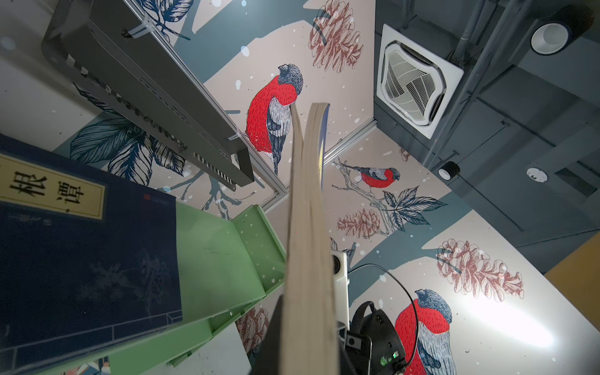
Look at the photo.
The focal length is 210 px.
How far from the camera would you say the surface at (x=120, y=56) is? 13.2 in.
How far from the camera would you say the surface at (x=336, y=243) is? 33.2 in.
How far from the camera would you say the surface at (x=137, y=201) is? 8.2 in.
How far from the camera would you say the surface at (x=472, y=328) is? 25.5 in.
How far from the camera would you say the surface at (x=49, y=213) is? 5.6 in.
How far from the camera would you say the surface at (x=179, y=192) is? 26.7 in.
